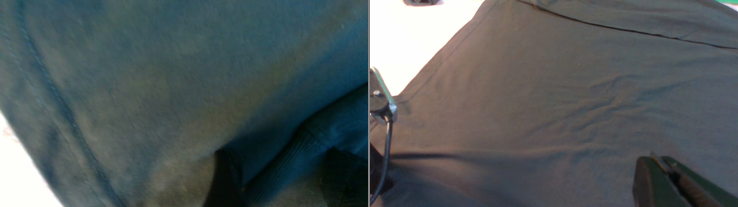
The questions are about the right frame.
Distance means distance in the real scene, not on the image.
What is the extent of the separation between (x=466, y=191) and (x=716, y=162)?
13.08 inches

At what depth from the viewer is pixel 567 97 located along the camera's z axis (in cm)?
42.2

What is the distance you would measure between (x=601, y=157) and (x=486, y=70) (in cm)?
26.1

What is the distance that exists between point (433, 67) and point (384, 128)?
13.9cm

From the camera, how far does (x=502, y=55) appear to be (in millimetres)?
493

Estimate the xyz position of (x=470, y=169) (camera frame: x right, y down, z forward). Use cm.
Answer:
(-12.6, 8.8, 37.3)

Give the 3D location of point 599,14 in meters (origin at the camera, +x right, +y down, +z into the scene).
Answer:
(0.080, -0.188, 0.523)

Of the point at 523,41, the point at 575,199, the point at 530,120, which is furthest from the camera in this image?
the point at 523,41

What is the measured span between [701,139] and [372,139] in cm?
50.0

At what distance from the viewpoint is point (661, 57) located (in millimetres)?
444

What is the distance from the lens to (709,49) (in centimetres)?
44.1

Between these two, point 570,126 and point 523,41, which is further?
point 523,41

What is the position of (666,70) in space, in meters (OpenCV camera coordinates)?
(0.175, -0.062, 0.429)

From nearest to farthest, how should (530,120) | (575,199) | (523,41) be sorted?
(575,199) < (530,120) < (523,41)

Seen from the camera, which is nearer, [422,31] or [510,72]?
[510,72]

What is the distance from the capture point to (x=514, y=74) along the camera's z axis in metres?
0.463

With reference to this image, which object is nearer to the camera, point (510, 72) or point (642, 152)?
point (642, 152)

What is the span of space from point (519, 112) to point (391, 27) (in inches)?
15.66

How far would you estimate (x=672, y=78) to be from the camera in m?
0.418

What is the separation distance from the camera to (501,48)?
1.653 feet

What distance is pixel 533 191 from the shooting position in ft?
1.135

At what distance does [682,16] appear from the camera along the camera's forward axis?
19.32 inches

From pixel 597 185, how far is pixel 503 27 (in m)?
0.370
